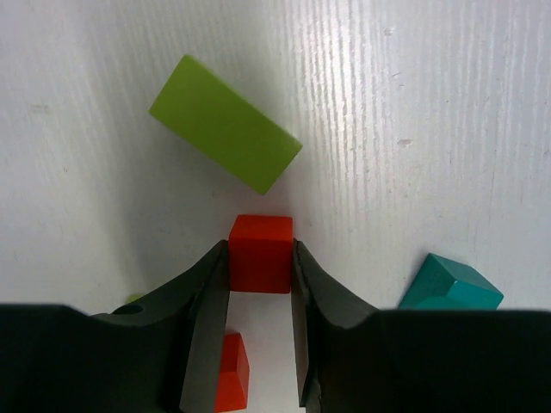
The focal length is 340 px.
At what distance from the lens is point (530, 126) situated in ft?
0.464

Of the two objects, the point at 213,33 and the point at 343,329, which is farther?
the point at 213,33

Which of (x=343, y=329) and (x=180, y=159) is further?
(x=180, y=159)

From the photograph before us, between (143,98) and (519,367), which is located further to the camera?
(143,98)

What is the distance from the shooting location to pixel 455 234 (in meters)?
0.158

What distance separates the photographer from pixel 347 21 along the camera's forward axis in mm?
127

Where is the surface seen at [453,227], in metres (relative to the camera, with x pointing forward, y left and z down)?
(0.156, -0.083, 0.007)

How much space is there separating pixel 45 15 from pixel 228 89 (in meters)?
0.079

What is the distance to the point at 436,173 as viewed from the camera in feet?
0.485

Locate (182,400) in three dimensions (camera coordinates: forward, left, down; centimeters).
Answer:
(7.2, 2.0, 4.1)

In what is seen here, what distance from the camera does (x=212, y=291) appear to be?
93mm

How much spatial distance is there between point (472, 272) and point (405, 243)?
0.109 feet

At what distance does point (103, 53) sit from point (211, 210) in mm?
75

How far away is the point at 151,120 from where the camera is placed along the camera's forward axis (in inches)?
5.44

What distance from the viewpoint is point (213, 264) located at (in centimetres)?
11.2

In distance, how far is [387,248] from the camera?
15.9 cm

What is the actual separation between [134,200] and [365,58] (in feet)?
0.373
